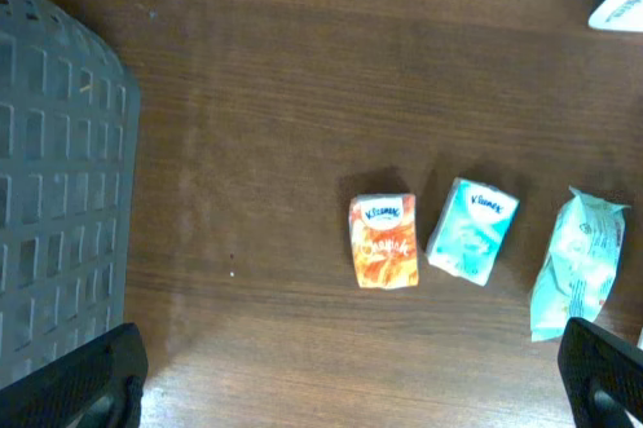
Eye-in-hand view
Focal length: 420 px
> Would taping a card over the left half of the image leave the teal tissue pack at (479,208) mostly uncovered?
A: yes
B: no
A
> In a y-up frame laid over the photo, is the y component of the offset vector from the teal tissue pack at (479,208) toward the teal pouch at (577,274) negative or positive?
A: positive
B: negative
B
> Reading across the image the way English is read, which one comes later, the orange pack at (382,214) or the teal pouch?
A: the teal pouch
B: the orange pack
A
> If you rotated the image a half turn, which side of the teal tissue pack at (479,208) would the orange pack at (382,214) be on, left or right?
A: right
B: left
A
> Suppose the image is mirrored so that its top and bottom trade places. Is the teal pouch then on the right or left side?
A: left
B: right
B
